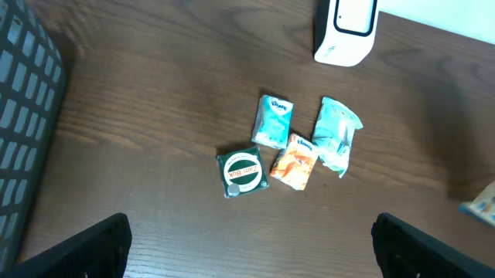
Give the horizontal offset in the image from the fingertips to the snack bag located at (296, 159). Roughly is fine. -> 7 centimeters right.
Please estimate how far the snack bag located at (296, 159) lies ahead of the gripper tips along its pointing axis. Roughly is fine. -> About 26 centimeters.
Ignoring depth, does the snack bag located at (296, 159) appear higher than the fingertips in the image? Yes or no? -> Yes.
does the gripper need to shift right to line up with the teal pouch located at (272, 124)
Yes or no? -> Yes.
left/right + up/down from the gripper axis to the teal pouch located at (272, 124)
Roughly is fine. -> 3 centimeters right; 7 centimeters down.
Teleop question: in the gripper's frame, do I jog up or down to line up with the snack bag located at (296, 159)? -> Down.
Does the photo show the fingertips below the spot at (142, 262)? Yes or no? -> No.
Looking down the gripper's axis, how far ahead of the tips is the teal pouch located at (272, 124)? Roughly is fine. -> About 28 centimeters.
